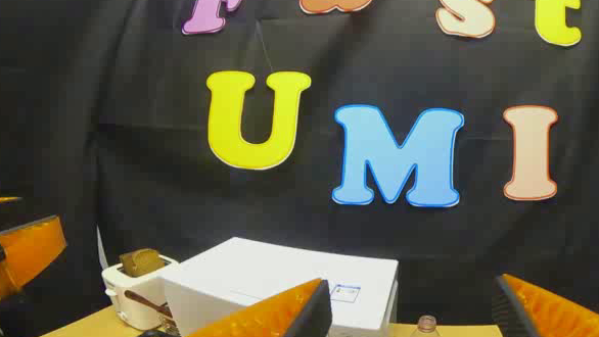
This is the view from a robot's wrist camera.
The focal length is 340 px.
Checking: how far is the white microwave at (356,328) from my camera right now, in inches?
Around 16.1 inches

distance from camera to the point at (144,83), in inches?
Around 40.6 inches

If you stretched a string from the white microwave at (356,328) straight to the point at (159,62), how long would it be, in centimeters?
Around 107.1 centimeters

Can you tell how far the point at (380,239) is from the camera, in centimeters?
Around 85.3 centimeters

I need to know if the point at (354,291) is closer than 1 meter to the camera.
Yes

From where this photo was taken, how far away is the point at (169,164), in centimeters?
Around 103.4 centimeters

